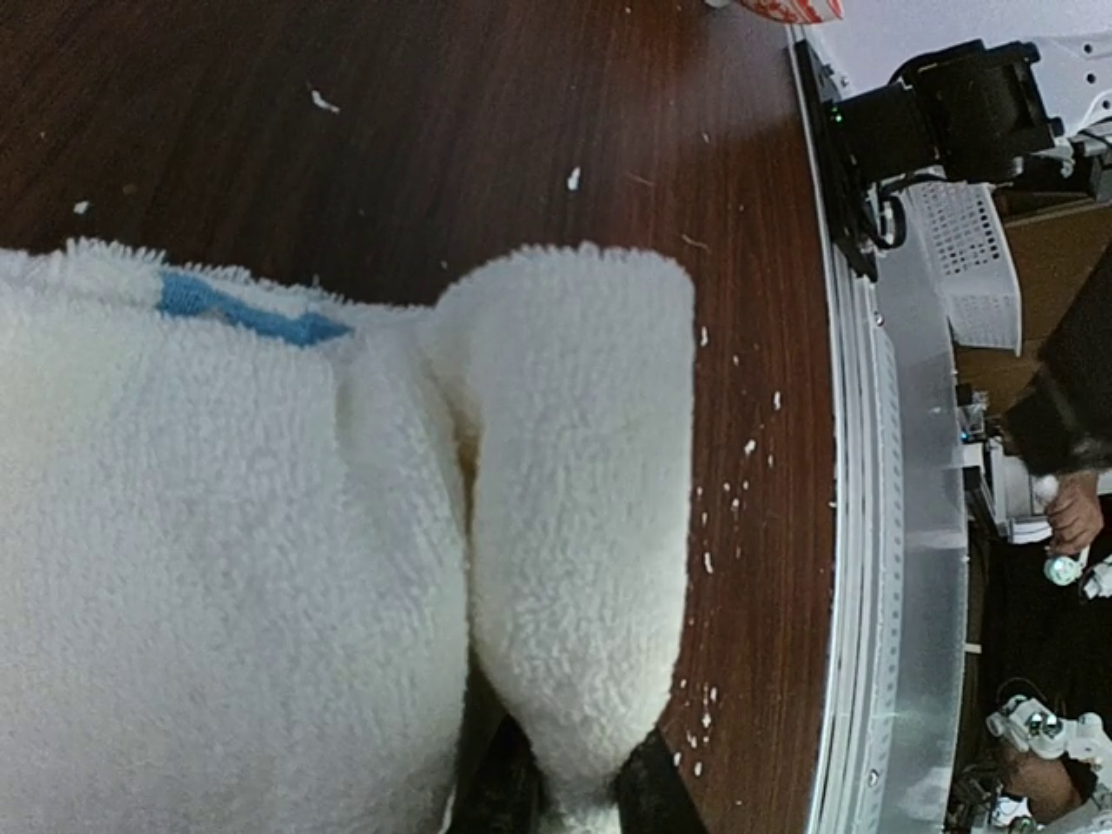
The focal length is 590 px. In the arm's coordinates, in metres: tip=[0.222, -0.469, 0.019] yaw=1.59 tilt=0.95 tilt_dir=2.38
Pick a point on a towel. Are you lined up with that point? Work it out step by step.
Towel: at (284, 499)
Going straight down, the gripper lands at: (511, 716)
Offset right in the image ≈ -0.051 m
Offset up in the image ≈ 0.039 m
Image right, in the arm's axes = (cos(yaw), sin(yaw)) = (cos(1.59), sin(1.59)) = (-0.019, 1.000)
Image up, in the arm's axes = (-sin(yaw), cos(yaw)) = (-1.000, -0.019)
Move = offset right * image right + offset up * image up = -0.051 * (-0.019, 1.000) + 0.039 * (-1.000, -0.019) = (-0.038, -0.052) m
Goal = tip + move = (0.222, -0.469) + (-0.038, -0.052) = (0.184, -0.521) m
Length of the move = sqrt((-0.038)^2 + (-0.052)^2) = 0.064 m
Lined up (within 0.02 m)? 0.064 >= 0.02, so no
